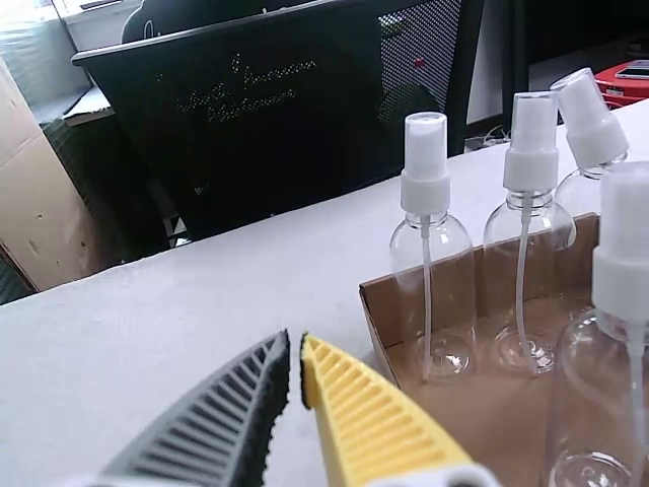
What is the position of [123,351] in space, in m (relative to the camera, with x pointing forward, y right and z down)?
(0.360, -0.148, 0.088)

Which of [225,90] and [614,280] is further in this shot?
[225,90]

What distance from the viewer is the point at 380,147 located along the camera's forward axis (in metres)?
0.655

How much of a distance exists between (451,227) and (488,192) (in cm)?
28.9

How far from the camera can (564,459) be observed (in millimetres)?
200

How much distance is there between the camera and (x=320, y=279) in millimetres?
397

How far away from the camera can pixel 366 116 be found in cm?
62.0

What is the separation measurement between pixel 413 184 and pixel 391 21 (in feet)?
1.422

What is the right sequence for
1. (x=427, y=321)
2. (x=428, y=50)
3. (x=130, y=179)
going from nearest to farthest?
(x=427, y=321) < (x=428, y=50) < (x=130, y=179)

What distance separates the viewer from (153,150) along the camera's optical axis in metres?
0.559

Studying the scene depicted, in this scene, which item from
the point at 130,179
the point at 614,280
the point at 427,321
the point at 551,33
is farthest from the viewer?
the point at 551,33

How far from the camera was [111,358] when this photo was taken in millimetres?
360

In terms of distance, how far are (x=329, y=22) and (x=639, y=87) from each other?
99.7cm

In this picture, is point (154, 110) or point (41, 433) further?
point (154, 110)

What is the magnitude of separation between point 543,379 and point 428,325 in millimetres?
80

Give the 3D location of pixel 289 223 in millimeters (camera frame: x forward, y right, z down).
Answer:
(466, -25, -15)

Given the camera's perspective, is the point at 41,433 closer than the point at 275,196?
Yes

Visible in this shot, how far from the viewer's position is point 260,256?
0.434 meters

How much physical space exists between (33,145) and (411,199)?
0.710 meters

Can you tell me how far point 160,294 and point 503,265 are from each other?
0.942 feet

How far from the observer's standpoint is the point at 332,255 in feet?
1.374

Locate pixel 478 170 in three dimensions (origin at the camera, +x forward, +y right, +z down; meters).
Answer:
(0.501, 0.178, -0.073)

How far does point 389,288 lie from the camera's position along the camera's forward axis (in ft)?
0.917
